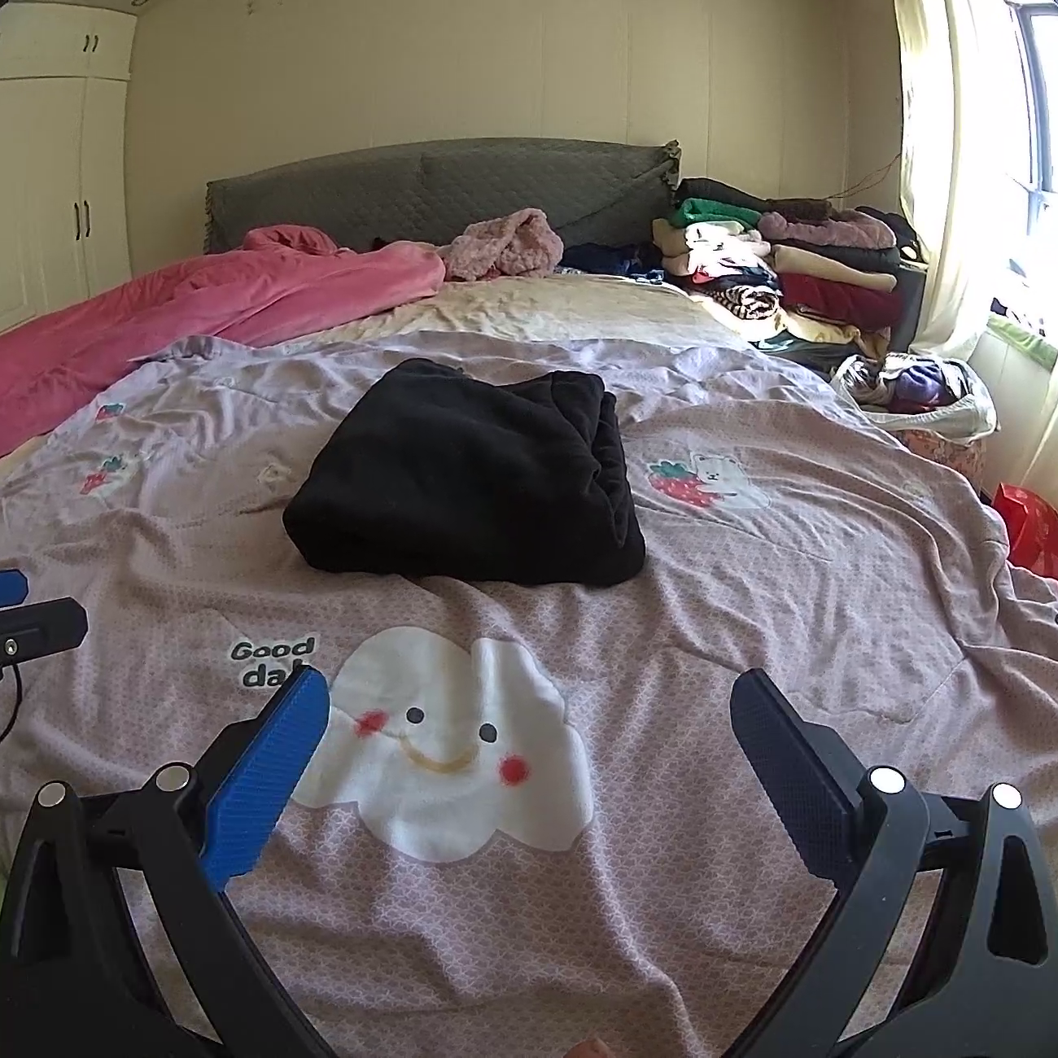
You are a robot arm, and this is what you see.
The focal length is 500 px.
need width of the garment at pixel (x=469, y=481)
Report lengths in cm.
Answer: 18.4
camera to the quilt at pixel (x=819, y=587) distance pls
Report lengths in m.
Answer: 0.265
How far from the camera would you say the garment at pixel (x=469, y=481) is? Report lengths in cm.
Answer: 27.4
